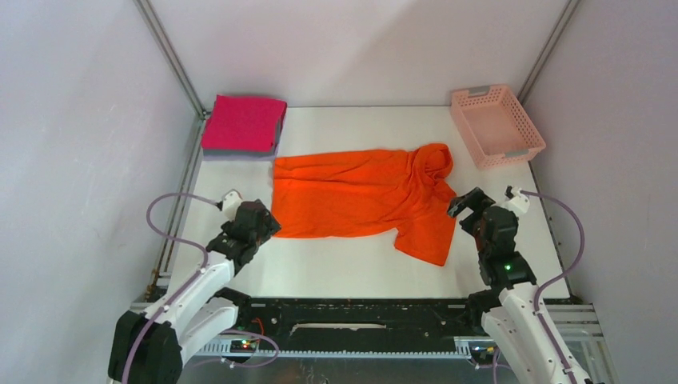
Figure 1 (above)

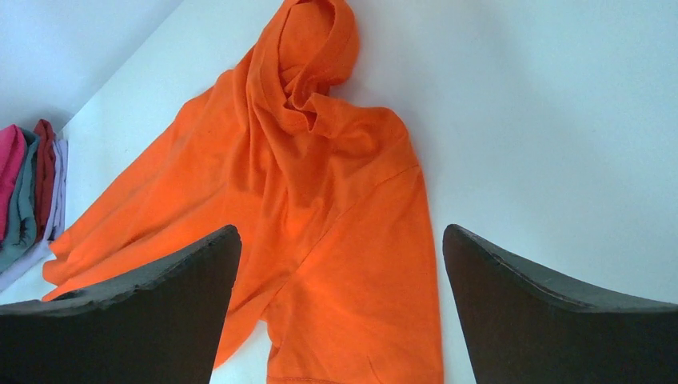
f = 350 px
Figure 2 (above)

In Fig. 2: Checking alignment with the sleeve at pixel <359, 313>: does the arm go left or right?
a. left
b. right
b
